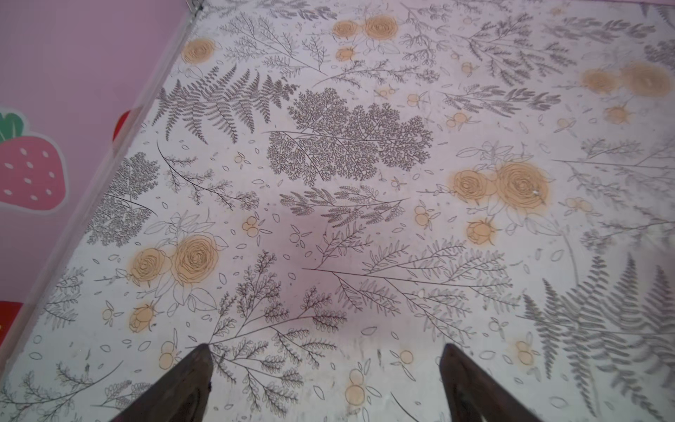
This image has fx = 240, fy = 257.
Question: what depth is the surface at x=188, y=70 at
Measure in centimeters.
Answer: I'd say 27.5 centimetres.

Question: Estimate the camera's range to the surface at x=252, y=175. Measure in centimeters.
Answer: The camera is 22.1 centimetres from the surface at x=252, y=175.

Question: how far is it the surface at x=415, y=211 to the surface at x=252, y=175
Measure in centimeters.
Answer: It comes to 14.9 centimetres.

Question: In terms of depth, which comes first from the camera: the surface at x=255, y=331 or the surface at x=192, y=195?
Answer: The surface at x=255, y=331 is the nearer one.

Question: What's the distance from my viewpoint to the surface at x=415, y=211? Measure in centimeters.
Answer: About 19.8 centimetres from the camera.

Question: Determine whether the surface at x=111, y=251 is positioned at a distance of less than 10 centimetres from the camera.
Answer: no

